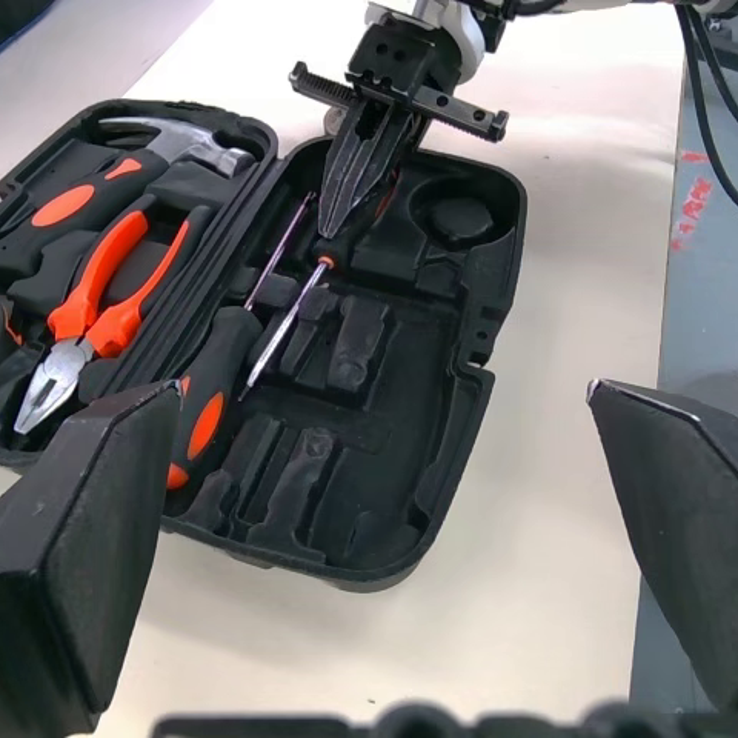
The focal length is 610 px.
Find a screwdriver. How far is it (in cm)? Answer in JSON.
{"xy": [206, 383], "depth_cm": 25.9}
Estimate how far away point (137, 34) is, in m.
0.500
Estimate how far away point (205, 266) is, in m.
0.299
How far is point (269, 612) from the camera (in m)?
0.232
